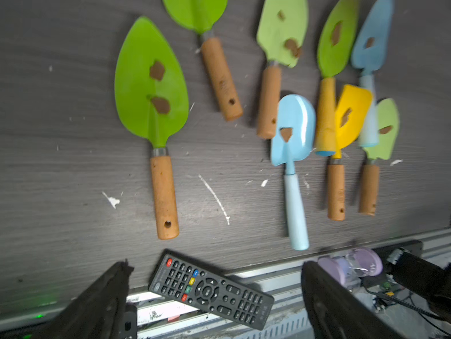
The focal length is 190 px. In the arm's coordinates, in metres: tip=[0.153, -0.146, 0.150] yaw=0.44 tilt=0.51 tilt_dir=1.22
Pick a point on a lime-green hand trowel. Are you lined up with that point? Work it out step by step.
Lime-green hand trowel: at (151, 99)
Spot straight below the gripper: (172, 207)
Gap right in the image ≈ -0.014 m
Gap up in the image ≈ 0.102 m
Image right, in the arm's axes = (cos(yaw), sin(yaw)) = (cos(0.44), sin(0.44)) = (0.905, 0.426)
Image up, in the arm's axes = (-sin(yaw), cos(yaw)) = (-0.426, 0.905)
Move = gap right * image right + gap up * image up = -0.014 * (0.905, 0.426) + 0.102 * (-0.426, 0.905) = (-0.056, 0.086) m
New position = tip + move = (0.153, -0.146) + (-0.056, 0.086) = (0.097, -0.060) m
Length of the move = sqrt((-0.056)^2 + 0.086^2) = 0.103 m
Lined up (within 0.02 m)? 0.103 >= 0.02, so no
